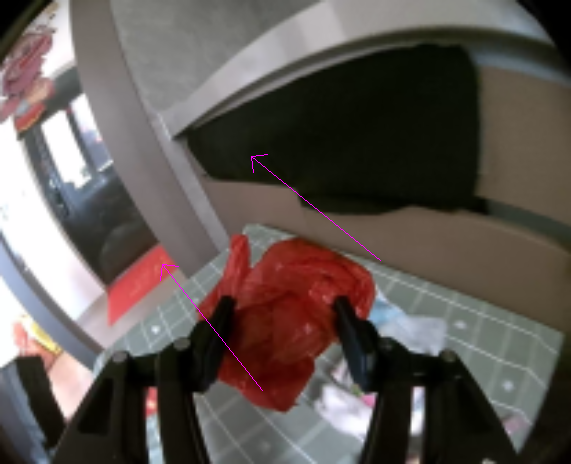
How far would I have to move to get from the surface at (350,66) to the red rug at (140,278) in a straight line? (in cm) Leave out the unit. 196.0
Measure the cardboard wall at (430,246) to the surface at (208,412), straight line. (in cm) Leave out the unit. 34.4
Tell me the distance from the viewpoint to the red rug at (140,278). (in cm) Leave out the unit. 155.2
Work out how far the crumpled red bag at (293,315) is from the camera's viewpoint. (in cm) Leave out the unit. 9.3
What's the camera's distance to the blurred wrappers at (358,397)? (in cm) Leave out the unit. 15.1
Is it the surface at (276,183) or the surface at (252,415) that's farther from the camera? surface at (276,183)
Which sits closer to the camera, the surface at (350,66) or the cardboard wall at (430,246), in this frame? surface at (350,66)
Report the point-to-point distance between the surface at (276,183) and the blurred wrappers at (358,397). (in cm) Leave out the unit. 36.2
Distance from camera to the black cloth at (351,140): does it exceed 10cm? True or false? true
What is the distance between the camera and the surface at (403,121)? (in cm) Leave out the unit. 16.8
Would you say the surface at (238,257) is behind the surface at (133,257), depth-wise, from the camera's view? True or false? false
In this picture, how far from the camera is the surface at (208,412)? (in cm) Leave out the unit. 19.3
